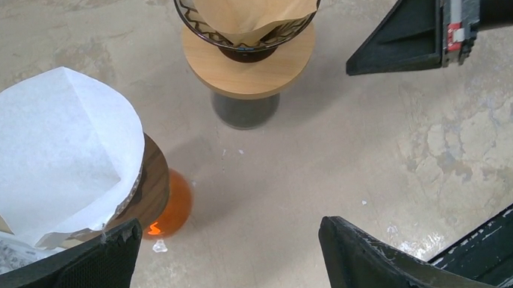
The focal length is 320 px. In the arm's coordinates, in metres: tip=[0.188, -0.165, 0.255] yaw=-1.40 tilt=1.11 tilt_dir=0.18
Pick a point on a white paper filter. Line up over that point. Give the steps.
White paper filter: at (49, 156)
Going straight down, the gripper lands at: (248, 248)
Error right in the picture: about -0.130 m
Error up in the picture: about 0.051 m
Picture right, in the arm's axes = (cos(yaw), sin(yaw)) = (cos(-1.40), sin(-1.40)) = (0.170, -0.985)
Picture up, in the arm's axes = (-sin(yaw), cos(yaw)) = (0.985, 0.170)
Move = error right * picture right + error up * picture up = -0.130 * (0.170, -0.985) + 0.051 * (0.985, 0.170) = (0.028, 0.137) m
Goal = tip + move = (0.188, -0.165) + (0.028, 0.137) = (0.216, -0.028) m
Length of the move = sqrt(0.028^2 + 0.137^2) = 0.140 m
Lined up before the move (within 0.02 m)? 0.140 >= 0.02, so no
